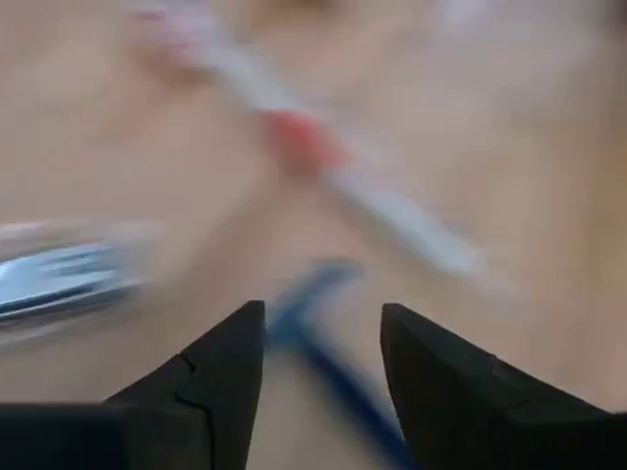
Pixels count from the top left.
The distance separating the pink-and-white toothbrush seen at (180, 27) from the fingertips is 14.9cm.
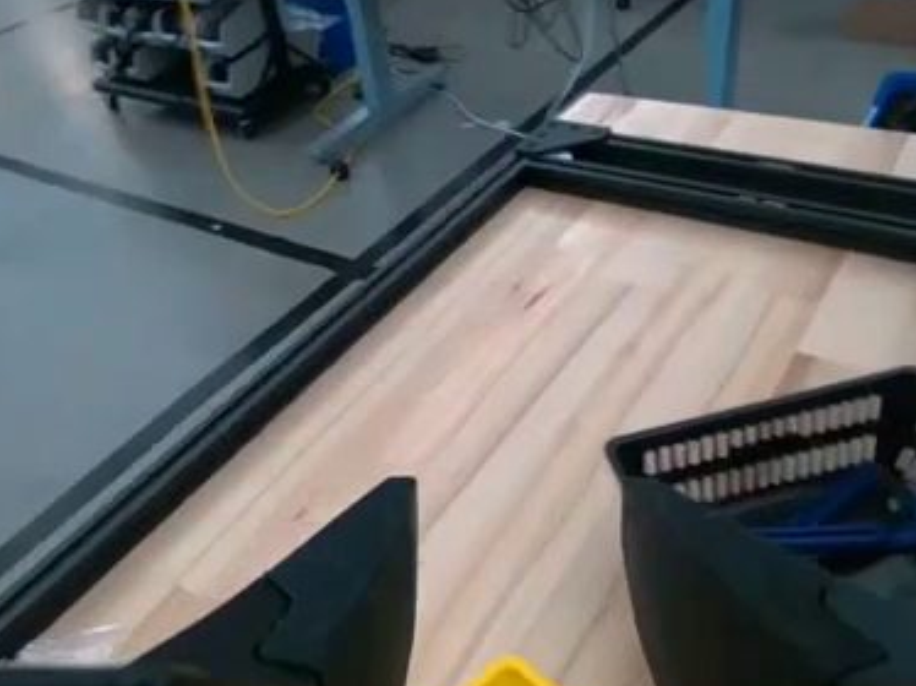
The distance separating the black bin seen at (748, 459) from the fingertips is 29.0cm.
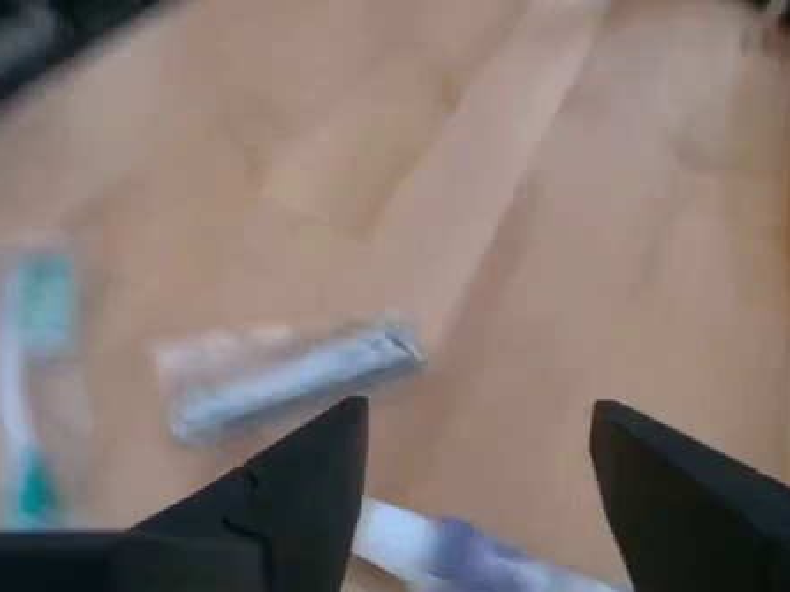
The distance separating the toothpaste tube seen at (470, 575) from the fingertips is 6.1cm.
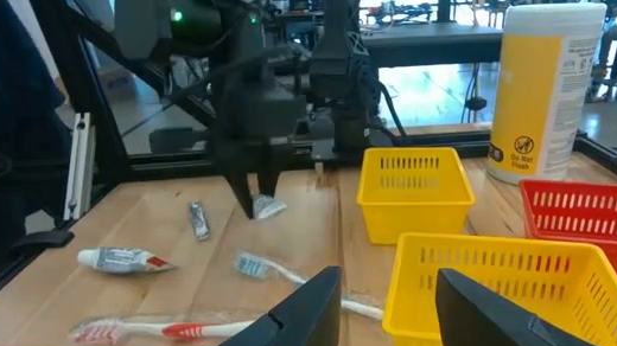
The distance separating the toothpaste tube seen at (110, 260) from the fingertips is 36.3cm.
